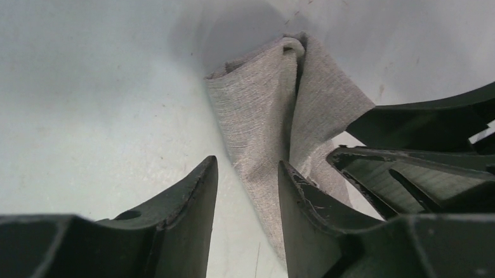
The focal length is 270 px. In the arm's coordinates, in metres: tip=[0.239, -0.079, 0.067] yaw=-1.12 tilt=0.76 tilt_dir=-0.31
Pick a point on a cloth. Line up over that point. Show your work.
Cloth: at (288, 101)
Where the gripper would land: (201, 134)
Gap right in the picture ≈ 0.065 m
Gap up in the picture ≈ 0.019 m
Picture right, in the arm's axes = (cos(yaw), sin(yaw)) = (cos(-1.12), sin(-1.12)) = (0.436, -0.900)
Picture up, in the arm's axes = (-sin(yaw), cos(yaw)) = (0.900, 0.436)
Move = gap right × picture right + gap up × picture up = 0.065 × (0.436, -0.900) + 0.019 × (0.900, 0.436) = (0.045, -0.050) m
Goal = tip + move = (0.239, -0.079) + (0.045, -0.050) = (0.284, -0.129) m
Distance to move = √(0.045² + (-0.050)²) = 0.067 m
Lined up to begin with (within 0.02 m)? 0.067 ≥ 0.02, so no
